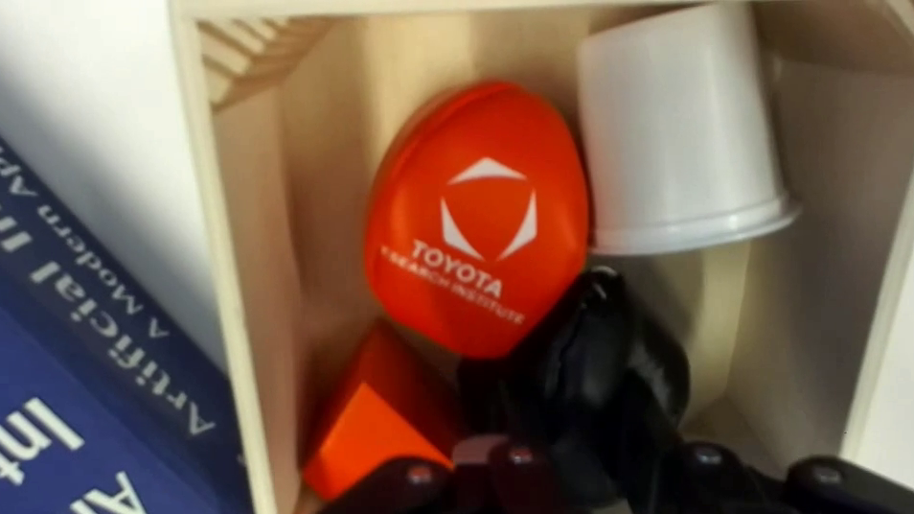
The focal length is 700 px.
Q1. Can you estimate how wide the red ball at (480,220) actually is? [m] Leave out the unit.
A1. 0.052

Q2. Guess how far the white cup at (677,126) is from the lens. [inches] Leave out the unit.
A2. 5.8

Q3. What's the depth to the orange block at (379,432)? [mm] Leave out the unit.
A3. 163

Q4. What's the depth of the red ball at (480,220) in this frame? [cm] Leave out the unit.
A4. 15.6

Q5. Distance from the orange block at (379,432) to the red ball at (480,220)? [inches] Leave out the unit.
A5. 2.1

